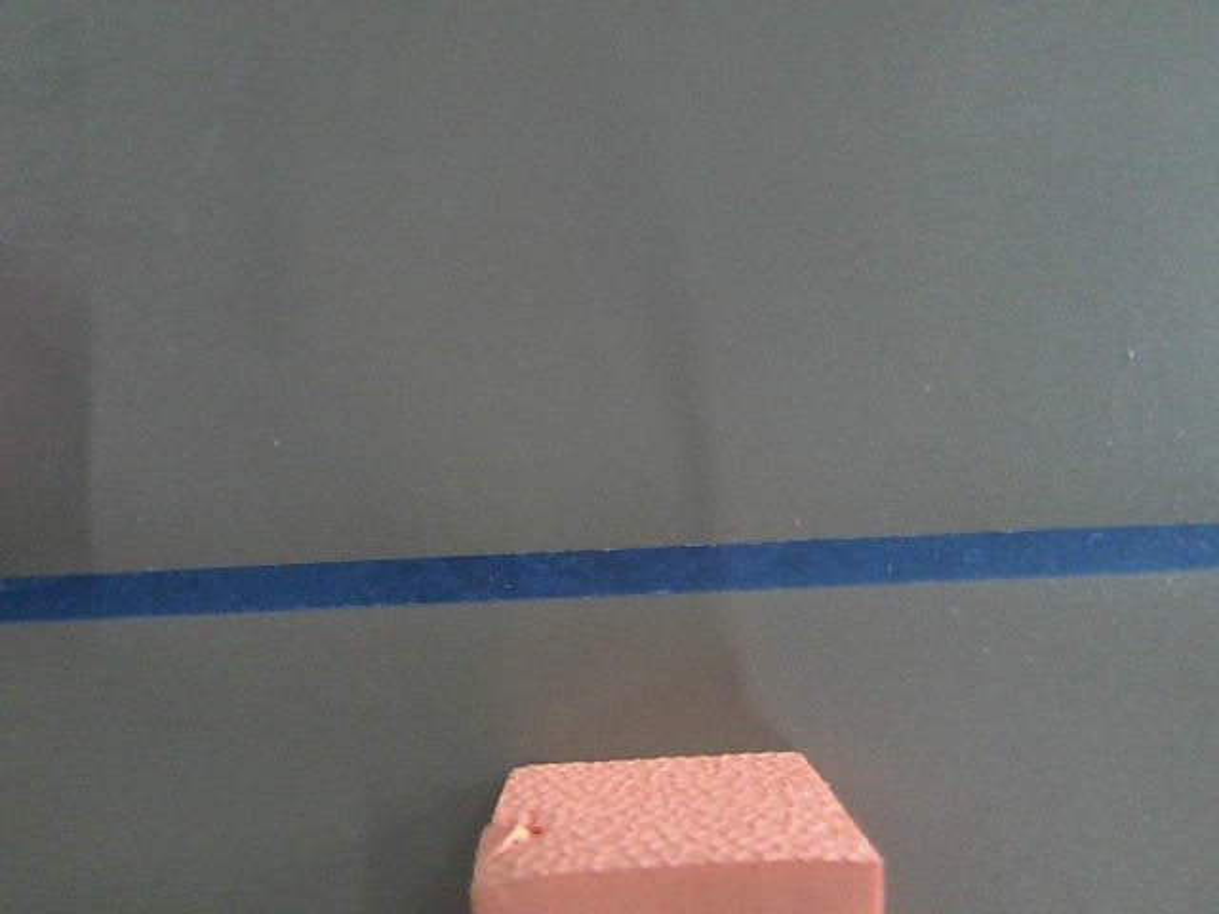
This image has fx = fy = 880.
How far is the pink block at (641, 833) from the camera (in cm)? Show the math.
True size ≈ 6.0 cm
Opposite edges: (484, 833), (861, 833)
Apparent size = 861 - 484 = 377 px
Depth = focal length · true size / apparent size = 880 · 6.0 / 377 = 14.0 cm
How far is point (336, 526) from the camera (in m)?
0.189
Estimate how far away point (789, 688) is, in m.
0.184
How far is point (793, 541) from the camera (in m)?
0.186
